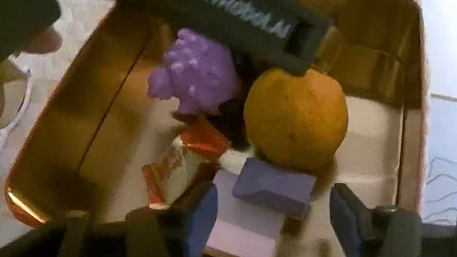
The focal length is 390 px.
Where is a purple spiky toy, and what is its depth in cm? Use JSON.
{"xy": [197, 72], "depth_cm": 20.5}
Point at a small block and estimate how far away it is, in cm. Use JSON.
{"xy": [276, 188], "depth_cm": 18.2}
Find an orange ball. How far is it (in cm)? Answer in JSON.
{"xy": [296, 117], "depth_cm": 18.0}
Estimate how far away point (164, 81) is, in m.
0.211
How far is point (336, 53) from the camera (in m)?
0.262
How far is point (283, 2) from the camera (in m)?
0.092
